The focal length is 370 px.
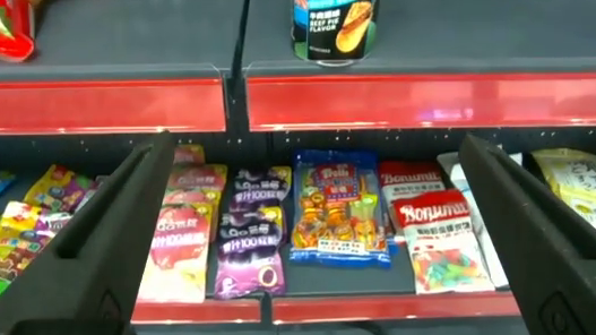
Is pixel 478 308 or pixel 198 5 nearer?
pixel 198 5

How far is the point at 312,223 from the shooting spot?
24.34 inches

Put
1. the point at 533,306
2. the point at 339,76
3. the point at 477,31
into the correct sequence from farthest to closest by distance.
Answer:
the point at 477,31 → the point at 339,76 → the point at 533,306

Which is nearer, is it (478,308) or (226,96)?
(226,96)

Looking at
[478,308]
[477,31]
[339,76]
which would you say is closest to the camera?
[339,76]

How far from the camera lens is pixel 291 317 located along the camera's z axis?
0.582m

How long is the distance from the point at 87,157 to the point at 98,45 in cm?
50.1

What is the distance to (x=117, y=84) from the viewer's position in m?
0.271

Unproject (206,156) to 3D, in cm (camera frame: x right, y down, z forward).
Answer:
(-18.0, -2.0, 73.2)

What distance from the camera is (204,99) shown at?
27.4 cm

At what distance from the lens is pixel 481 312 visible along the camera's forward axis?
1.951ft

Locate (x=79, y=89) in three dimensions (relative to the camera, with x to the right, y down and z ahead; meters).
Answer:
(-0.160, -0.057, 0.270)

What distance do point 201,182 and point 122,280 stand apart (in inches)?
24.10

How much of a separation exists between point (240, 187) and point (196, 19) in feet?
1.298

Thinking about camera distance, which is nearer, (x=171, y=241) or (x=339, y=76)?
(x=339, y=76)

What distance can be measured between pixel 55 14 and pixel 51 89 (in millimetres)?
119

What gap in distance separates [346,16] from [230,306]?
1.536ft

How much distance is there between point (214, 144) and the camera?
2.351 feet

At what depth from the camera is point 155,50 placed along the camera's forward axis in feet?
0.955

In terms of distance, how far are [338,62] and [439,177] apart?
1.605ft

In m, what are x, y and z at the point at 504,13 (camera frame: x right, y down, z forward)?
(0.184, -0.137, 0.333)

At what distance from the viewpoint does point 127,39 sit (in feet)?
1.001

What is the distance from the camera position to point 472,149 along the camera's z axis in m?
0.125
